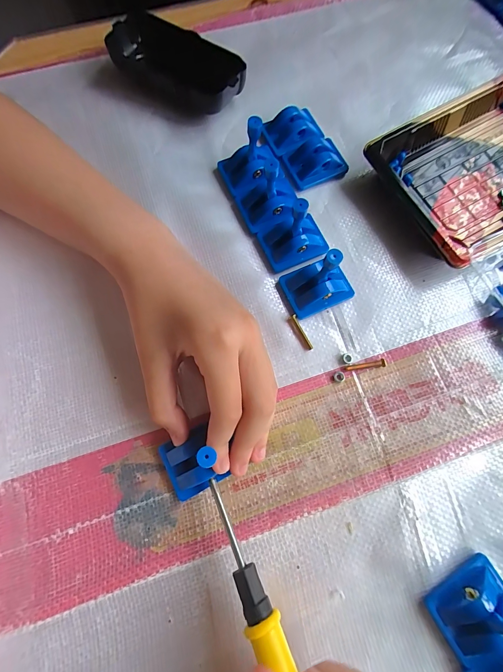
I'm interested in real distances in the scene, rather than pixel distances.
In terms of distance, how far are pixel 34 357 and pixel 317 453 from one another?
0.191m

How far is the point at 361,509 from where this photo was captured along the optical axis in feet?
0.598

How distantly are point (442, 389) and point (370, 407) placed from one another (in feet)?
0.162

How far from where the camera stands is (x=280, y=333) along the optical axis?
210mm

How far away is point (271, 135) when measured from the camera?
0.251 metres

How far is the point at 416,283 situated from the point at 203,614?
0.803ft

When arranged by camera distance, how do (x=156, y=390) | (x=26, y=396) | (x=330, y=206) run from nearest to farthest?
1. (x=156, y=390)
2. (x=26, y=396)
3. (x=330, y=206)

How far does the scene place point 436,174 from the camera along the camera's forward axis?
0.798 ft

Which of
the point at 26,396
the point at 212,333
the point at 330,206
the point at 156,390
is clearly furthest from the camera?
the point at 330,206

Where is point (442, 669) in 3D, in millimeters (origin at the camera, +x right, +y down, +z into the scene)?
(100, 175, 163)

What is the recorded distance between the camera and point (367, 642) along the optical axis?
0.547 ft

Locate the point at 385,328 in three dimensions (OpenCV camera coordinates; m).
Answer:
(0.093, -0.005, 0.215)

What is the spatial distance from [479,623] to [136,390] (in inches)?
8.74

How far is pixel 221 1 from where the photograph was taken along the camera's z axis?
30.6 cm

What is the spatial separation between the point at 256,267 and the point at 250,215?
42 millimetres

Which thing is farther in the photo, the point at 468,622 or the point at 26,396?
the point at 26,396

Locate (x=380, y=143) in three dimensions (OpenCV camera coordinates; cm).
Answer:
(9.5, -14.1, 22.8)

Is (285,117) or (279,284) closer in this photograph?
(279,284)

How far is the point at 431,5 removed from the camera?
0.310 m

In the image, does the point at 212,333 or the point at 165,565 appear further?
the point at 165,565

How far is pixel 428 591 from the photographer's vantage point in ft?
0.563

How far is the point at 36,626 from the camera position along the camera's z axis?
16.3cm

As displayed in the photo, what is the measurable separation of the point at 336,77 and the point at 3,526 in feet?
1.357
